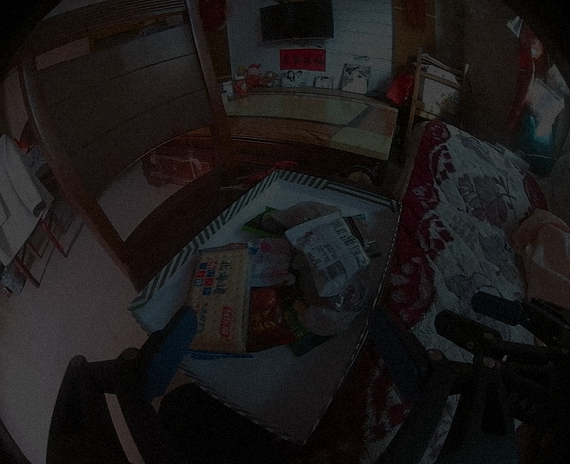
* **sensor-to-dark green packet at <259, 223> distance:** 11.5 inches.
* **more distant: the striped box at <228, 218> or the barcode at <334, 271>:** The striped box.
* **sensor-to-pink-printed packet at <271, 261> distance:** 9.5 inches.
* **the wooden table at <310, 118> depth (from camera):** 27.1 inches.
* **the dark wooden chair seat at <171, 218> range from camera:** 14.3 inches.
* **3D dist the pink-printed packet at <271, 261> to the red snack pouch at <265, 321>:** 3.0 inches.
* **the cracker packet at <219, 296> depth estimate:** 7.6 inches.
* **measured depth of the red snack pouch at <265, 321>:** 7.4 inches.
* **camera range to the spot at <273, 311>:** 7.7 inches.
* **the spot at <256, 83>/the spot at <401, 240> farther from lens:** The spot at <256, 83>.
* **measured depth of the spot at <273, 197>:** 14.4 inches.
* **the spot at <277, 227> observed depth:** 11.0 inches.
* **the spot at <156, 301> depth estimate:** 9.0 inches.
